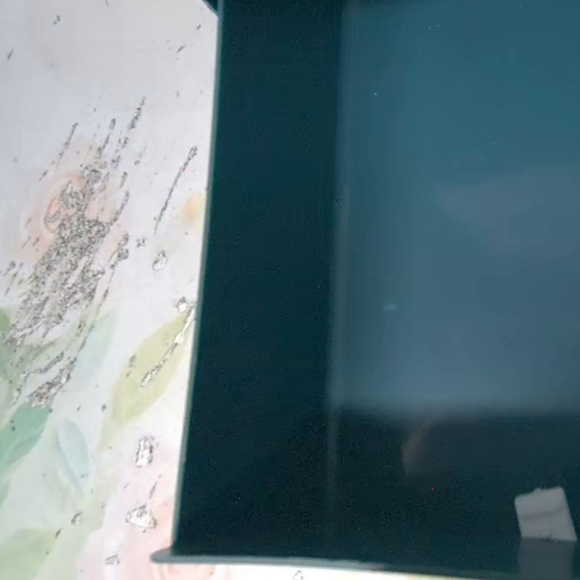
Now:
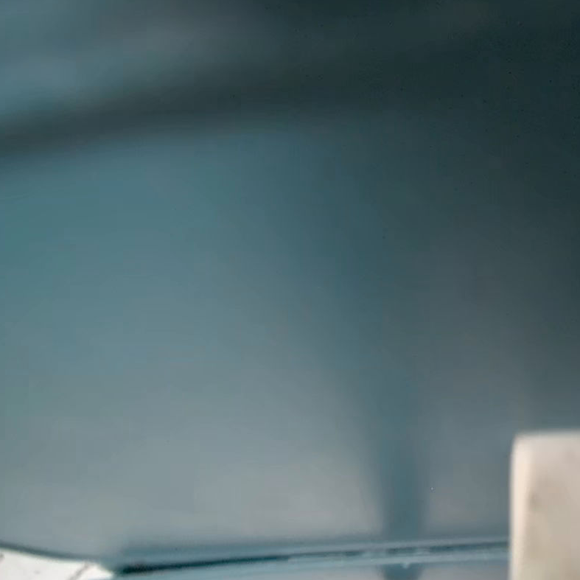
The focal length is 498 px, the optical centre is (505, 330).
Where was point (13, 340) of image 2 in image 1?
out of view
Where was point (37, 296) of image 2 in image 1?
out of view
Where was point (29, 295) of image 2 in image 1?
out of view
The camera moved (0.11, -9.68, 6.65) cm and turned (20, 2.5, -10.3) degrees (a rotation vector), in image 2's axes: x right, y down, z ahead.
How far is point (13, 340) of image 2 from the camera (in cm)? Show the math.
In image 1: out of view, so can't triangulate
Estimated depth ≈ 4.2 cm
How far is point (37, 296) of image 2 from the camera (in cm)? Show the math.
In image 1: out of view, so can't triangulate
Estimated depth ≈ 3.8 cm
